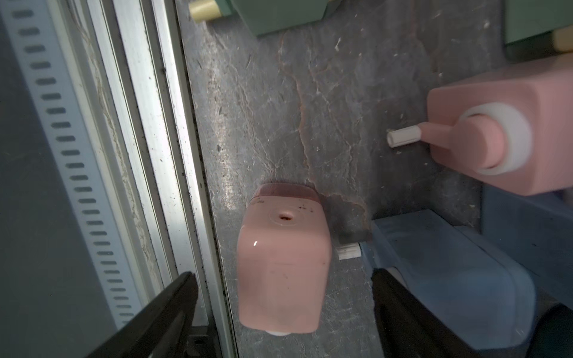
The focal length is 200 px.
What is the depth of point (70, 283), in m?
0.221
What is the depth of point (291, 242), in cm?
10.5
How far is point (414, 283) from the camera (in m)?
0.116
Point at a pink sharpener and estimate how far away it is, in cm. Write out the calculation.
Location: (284, 266)
Opposite edges: (237, 250), (329, 267)
Size in pixels = sqrt((329 - 237)^2 + (267 - 250)^2) = 94 px
Physical size ≈ 5.1 cm
Distance = focal length * physical size / size in pixels = 200 * 5.1 / 94 = 10.9 cm
